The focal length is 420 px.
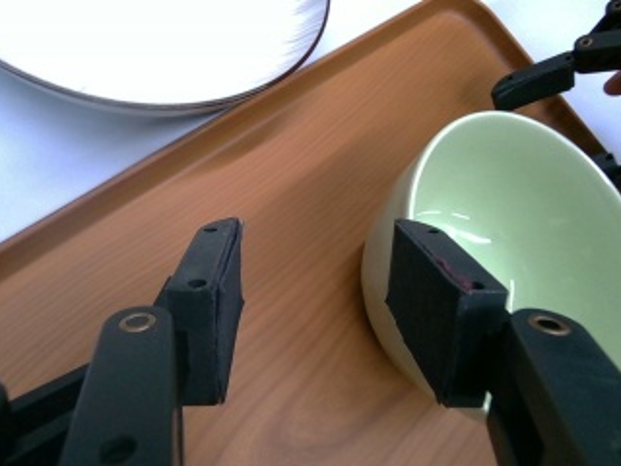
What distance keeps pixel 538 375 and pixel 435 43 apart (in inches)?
13.61

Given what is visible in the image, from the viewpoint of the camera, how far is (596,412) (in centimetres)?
5.6

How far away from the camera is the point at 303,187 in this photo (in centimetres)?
25.8

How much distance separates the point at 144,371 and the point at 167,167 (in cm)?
17.5

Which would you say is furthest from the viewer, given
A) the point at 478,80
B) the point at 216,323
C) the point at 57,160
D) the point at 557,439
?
the point at 478,80

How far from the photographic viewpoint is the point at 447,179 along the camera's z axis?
25.0cm

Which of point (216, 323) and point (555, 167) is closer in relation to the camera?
point (216, 323)

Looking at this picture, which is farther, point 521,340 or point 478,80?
point 478,80

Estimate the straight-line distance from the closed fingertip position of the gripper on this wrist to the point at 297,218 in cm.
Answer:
13.6

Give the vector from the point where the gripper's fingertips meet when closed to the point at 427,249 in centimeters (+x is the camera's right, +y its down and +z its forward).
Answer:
(2.5, -0.4, -2.2)

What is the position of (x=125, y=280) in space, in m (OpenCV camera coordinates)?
(-0.088, 0.023, 0.192)

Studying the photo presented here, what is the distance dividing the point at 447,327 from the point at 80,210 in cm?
17.1

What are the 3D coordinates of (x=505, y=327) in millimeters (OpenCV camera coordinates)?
(34, 16, 76)

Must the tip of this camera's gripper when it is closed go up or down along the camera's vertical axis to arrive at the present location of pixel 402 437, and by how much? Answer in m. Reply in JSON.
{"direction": "down", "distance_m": 0.102}

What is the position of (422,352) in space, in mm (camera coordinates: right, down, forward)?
(23, 25, 91)

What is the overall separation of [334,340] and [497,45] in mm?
303

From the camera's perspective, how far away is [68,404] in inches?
2.61

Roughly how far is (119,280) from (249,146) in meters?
0.11

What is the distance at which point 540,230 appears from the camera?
0.26 meters

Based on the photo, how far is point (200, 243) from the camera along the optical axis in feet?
0.31

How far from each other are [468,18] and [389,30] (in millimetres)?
101

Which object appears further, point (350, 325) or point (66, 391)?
point (350, 325)

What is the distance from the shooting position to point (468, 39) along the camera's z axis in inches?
14.57

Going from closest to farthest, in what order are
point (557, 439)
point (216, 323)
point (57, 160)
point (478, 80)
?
point (557, 439) → point (216, 323) → point (57, 160) → point (478, 80)

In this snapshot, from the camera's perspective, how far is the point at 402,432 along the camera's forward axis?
23.0 centimetres

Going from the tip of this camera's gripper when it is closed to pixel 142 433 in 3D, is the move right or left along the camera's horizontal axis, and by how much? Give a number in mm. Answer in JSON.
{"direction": "left", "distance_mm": 20}

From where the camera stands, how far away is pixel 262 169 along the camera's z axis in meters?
0.25
